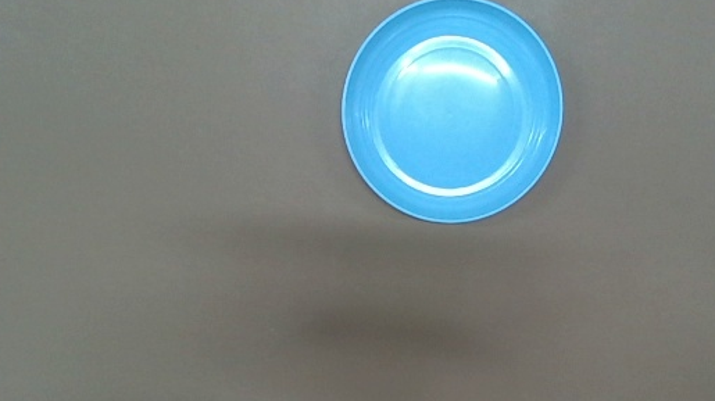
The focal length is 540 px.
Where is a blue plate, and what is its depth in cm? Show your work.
Pixel: (451, 95)
Edge pixels: (342, 109), (561, 109)
Apparent size = 561 - 342 = 219 px
Actual size ≈ 19.6 cm
Distance from the camera = focal length · actual size / apparent size = 540 · 19.6 / 219 = 48.3 cm
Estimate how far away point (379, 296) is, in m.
0.545
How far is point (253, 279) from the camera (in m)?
0.542
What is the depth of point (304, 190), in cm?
52.1
